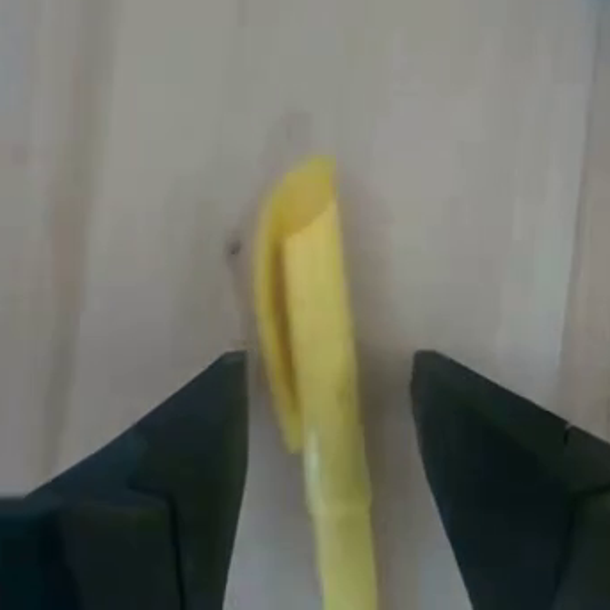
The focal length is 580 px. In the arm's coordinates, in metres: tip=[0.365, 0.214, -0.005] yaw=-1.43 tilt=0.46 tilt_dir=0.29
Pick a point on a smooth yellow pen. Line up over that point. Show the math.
Smooth yellow pen: at (315, 379)
Going straight down, the gripper lands at: (332, 387)
Error right in the picture ~ -0.003 m
Error up in the picture ~ 0.001 m
Picture right, in the arm's axes = (cos(yaw), sin(yaw)) = (cos(-1.43), sin(-1.43)) = (0.140, -0.990)
Picture up, in the arm's axes = (-sin(yaw), cos(yaw)) = (0.990, 0.140)
Move = error right * picture right + error up * picture up = -0.003 * (0.140, -0.990) + 0.001 * (0.990, 0.140) = (0.001, 0.003) m
New position = tip + move = (0.365, 0.214) + (0.001, 0.003) = (0.366, 0.217) m
Length of the move = sqrt(0.001**2 + 0.003**2) = 0.003 m
Lined up before the move (within 0.02 m)? 0.003 < 0.02, so yes
